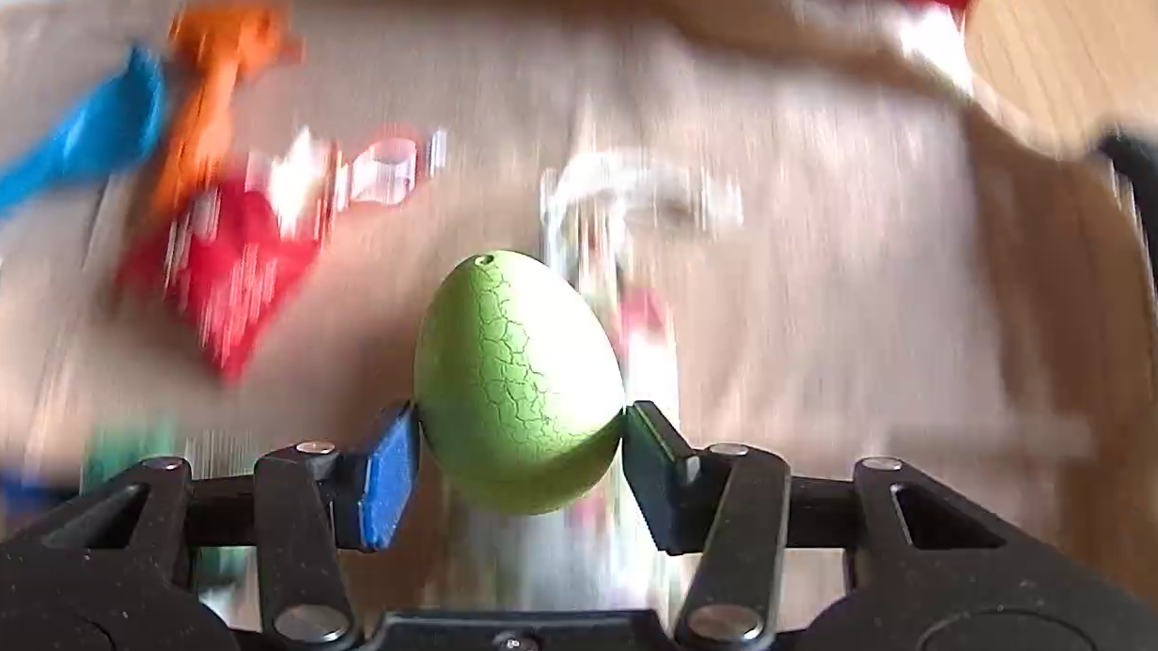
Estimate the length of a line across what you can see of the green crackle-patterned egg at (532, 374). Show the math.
Actual size ≈ 3.6 cm
Endpoints: (420, 420), (609, 344)
Apparent size = √((609 − 420)² + (420 − 344)²) = 204 px
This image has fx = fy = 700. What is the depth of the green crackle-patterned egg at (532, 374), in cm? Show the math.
Distance from the camera = focal length × actual size / apparent size = 700 × 3.6 / 204 = 12.4 cm
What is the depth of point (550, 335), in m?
0.117
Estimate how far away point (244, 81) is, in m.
0.377
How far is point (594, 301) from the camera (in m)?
0.230
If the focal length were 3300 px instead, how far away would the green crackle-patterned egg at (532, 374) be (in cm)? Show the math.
Distance from the camera = focal length × actual size / apparent size = 3300 × 3.6 / 204 = 58.2 cm
